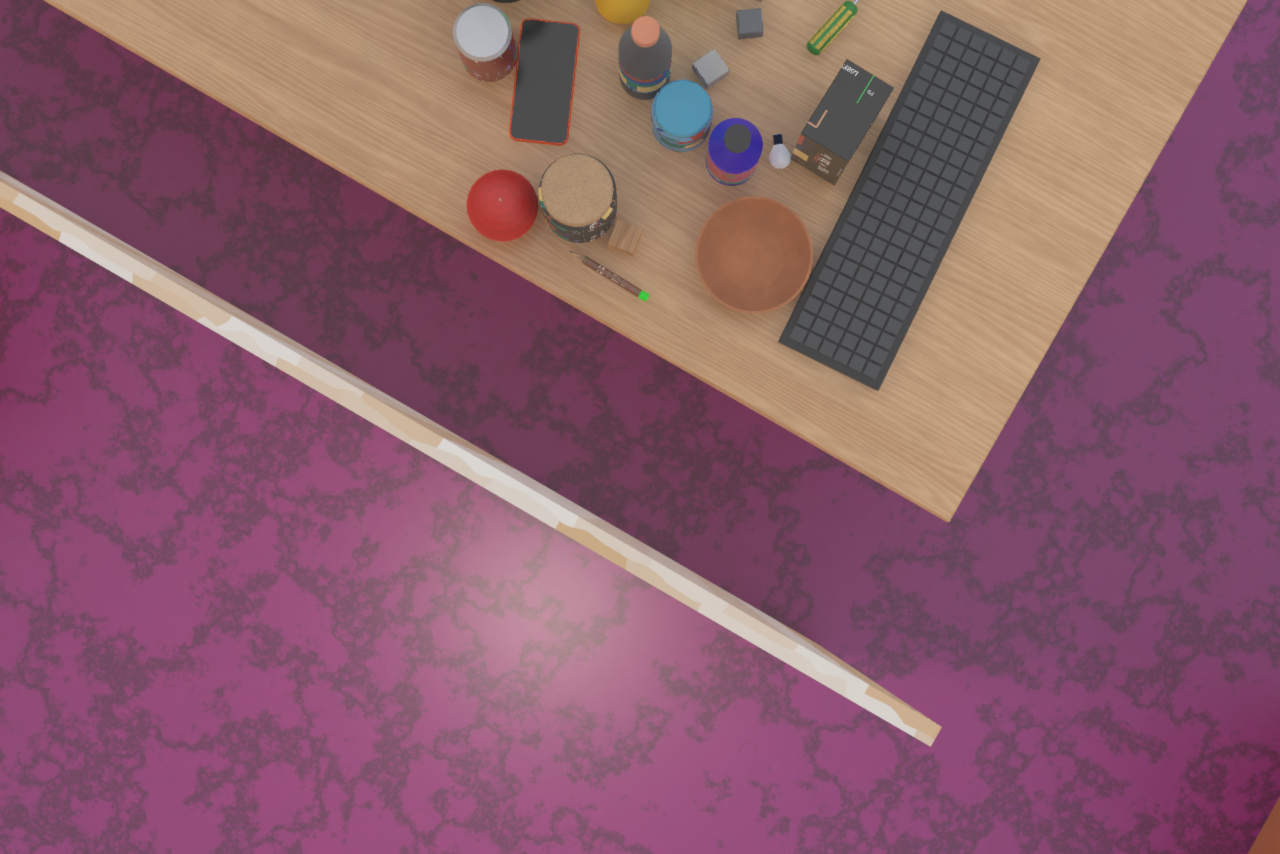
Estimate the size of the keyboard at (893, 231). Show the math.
Real span ≈ 43.3 cm
Edge pixels: (828, 366), (990, 34)
Apparent span = √((990 - 828)² + (366 - 34)²) = 369 px
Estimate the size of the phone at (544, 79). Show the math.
Real span ≈ 14.4 cm
Edge pixels: (537, 142), (551, 21)
Apparent span = √((551 - 537)² + (142 - 21)²) = 122 px
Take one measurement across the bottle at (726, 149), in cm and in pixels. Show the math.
Real span ≈ 5.8 cm
Edge pixels: (708, 143), (758, 160)
Apparent span = √((758 - 708)² + (160 - 143)²) = 53 px
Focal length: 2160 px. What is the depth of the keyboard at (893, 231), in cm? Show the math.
Depth = focal length × real span / apparent span = 2160 × 43.3 / 369 = 253.5 cm
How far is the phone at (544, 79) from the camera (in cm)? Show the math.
Depth = focal length × real span / apparent span = 2160 × 14.4 / 122 = 255.0 cm
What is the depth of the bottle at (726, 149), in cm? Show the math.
Depth = focal length × real span / apparent span = 2160 × 5.8 / 53 = 236.4 cm
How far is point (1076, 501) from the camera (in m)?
3.226
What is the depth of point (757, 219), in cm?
251.7
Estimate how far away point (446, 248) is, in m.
3.240
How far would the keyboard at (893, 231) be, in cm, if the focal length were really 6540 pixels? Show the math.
Depth = focal length × real span / apparent span = 6540 × 43.3 / 369 = 767.4 cm
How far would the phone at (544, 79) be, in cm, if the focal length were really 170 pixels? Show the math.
Depth = focal length × real span / apparent span = 170 × 14.4 / 122 = 20.1 cm
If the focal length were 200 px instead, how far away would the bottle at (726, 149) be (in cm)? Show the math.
Depth = focal length × real span / apparent span = 200 × 5.8 / 53 = 21.9 cm
